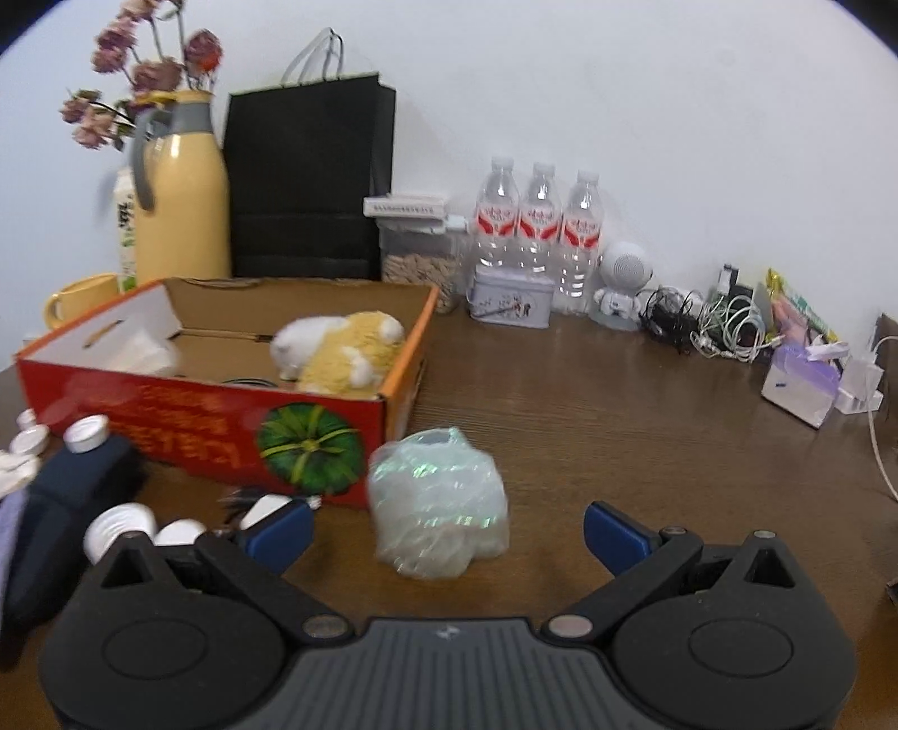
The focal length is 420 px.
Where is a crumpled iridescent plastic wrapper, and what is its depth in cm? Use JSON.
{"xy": [438, 500], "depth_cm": 16.3}
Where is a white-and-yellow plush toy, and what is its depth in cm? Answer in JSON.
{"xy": [337, 351], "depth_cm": 26.6}
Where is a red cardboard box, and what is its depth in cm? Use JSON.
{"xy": [202, 433], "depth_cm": 19.9}
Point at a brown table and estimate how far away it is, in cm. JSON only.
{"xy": [646, 405], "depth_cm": 36.5}
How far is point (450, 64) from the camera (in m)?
0.47
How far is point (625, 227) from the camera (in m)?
0.57
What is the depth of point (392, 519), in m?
0.17
